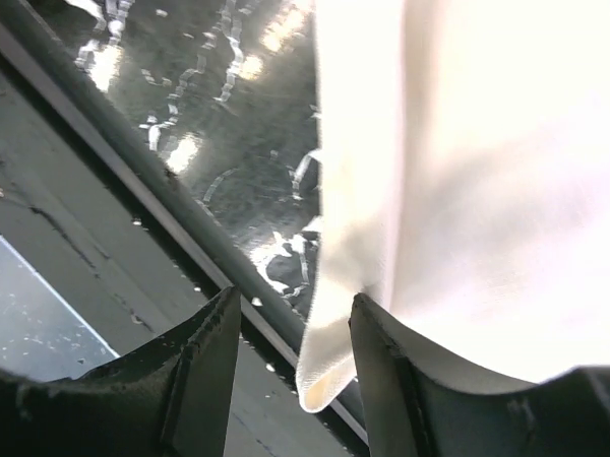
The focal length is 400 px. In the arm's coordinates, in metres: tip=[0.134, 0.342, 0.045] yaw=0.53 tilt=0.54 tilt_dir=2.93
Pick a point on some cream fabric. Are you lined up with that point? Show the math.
Cream fabric: pixel (469, 111)
Spot straight below the gripper: (317, 265)
Offset right in the image ≈ 0.048 m
Offset up in the image ≈ 0.067 m
Image right, in the arm's axes = (cos(yaw), sin(yaw)) = (cos(0.53), sin(0.53)) = (0.863, 0.506)
Image up, in the arm's axes = (-sin(yaw), cos(yaw)) = (-0.506, 0.863)
Move = offset right * image right + offset up * image up = 0.048 * (0.863, 0.506) + 0.067 * (-0.506, 0.863) = (0.008, 0.082) m
Target = tip + move = (0.134, 0.342) + (0.008, 0.082) = (0.142, 0.424) m
Distance to move = sqrt(0.008^2 + 0.082^2) = 0.082 m
Lined up (within 0.02 m)? 0.082 >= 0.02, so no
